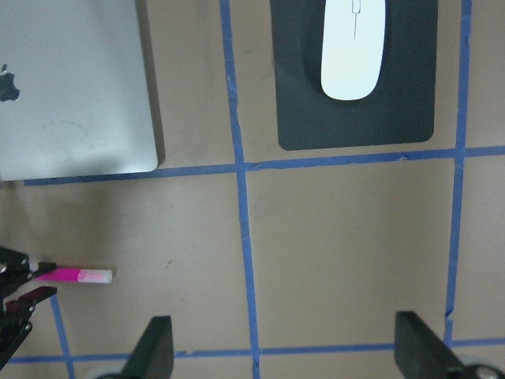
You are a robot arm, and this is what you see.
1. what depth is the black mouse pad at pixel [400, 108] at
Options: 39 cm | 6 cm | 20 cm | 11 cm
39 cm
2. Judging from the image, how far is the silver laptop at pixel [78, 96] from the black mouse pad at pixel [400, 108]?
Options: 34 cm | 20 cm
34 cm
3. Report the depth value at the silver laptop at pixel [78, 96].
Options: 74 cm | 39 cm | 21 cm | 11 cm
39 cm
